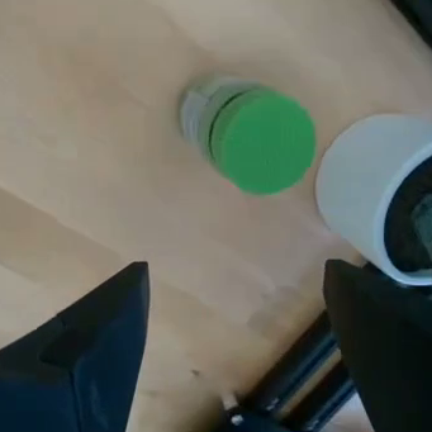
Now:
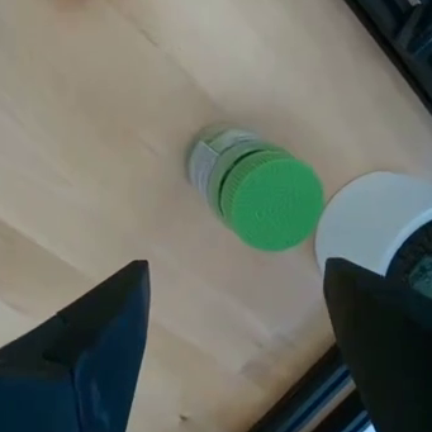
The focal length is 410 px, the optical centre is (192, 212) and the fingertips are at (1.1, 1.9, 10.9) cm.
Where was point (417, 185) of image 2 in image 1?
[417, 124]
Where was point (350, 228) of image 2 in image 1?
[350, 170]
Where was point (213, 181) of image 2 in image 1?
[203, 130]
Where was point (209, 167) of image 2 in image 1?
[200, 116]
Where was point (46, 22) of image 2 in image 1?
out of view
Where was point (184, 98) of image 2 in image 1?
[173, 47]
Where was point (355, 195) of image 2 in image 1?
[355, 138]
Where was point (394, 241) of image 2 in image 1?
[394, 179]
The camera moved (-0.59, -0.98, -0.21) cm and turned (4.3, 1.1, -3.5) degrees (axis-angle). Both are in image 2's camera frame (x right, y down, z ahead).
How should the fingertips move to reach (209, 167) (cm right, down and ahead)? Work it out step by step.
In image 1: (200, 116)
Lens distortion: small
Corrected for the turn = (200, 116) rotated by (-4.3, -1.1, 3.5) degrees = (197, 148)
Disparity in y = 148 - 167 = -19 px
Pixels from centre = 148 - 212 = -64 px
Depth = (focal length * move down - pixels from centre * move ahead) / disparity = (410 * (-0.98) - (-64) * (-0.21)) / (-19) = (-401.8 - 13.44) / (-19) = -415.24 / (-19) = 21.9 cm
Right of the camera = (x - centre x) * depth / focal length = (209 - 192) * 21.9 / 410 = 0.9 cm
Down from the camera = (y - centre y) * depth / focal length = (167 - 212) * 21.9 / 410 = -2.4 cm
From the fingertips = (right, down, depth) - fingertips = (0.9, -2.4, 21.9) - (1.1, 1.9, 10.9) = (-0.2, -4.3, 11.0) cm
Is that point where the fingertips would close? no
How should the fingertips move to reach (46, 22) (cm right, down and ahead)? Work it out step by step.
In image 1: out of view, so can't triangulate
Depth ~ 21.5 cm
Right of the camera ~ -7.8 cm
Down from the camera ~ -10.1 cm
From the fingertips = (right, down, depth) - fingertips = (-7.8, -10.1, 21.5) - (1.1, 1.9, 10.9) = (-8.9, -12.0, 10.6) cm
Is that point where the fingertips would close? no
